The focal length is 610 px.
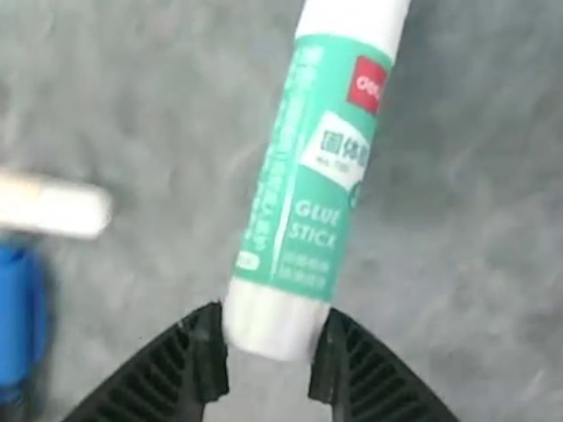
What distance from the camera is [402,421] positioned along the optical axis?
9.7cm

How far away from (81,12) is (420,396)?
0.110 meters

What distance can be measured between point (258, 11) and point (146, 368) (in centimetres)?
8.1

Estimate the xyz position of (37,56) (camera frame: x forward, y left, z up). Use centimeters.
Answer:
(14.7, 5.7, 3.6)

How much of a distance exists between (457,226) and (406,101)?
0.117 ft

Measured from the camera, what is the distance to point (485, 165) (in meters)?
0.151

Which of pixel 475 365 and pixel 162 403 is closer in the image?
pixel 162 403

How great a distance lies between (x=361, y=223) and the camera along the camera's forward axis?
15.8 cm

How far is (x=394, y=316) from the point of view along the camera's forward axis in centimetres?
16.8

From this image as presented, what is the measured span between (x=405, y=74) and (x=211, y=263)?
0.070 metres

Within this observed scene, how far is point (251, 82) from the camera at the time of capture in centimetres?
14.6

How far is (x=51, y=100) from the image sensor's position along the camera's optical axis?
15.1 cm

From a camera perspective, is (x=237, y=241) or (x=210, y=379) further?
(x=237, y=241)

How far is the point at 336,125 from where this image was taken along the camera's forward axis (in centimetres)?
11.6

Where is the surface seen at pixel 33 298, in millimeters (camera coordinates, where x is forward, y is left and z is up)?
(168, 67, -24)

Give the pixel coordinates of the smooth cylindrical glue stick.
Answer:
(322, 135)

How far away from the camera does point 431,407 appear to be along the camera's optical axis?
100 millimetres
